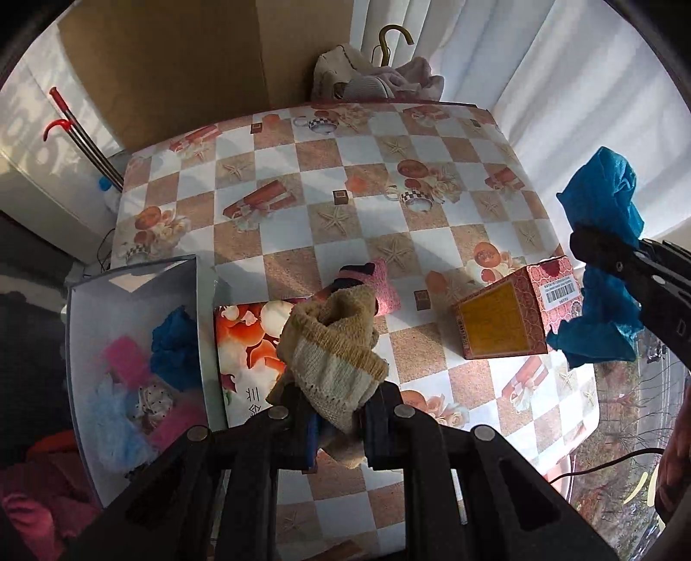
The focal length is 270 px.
The depth at the checkered table at column 302, row 216 is 34.0cm.
Seen from the camera, the flat printed packet at column 242, row 341 lies at a depth of 23.2cm.
Relative to the camera, the surface at column 125, row 364 sits at a depth of 23.9cm.
Of the surface at column 353, row 69 and the surface at column 361, row 84, the one sitting further away is the surface at column 353, row 69.
Comparing how far the surface at column 404, row 124 and the surface at column 415, row 301 are from the camera, the nearer is the surface at column 415, row 301.
Along the camera's viewing axis, the surface at column 382, row 438 is 7.1cm out.
The range from the camera to the surface at column 454, row 464 is 6.4cm.
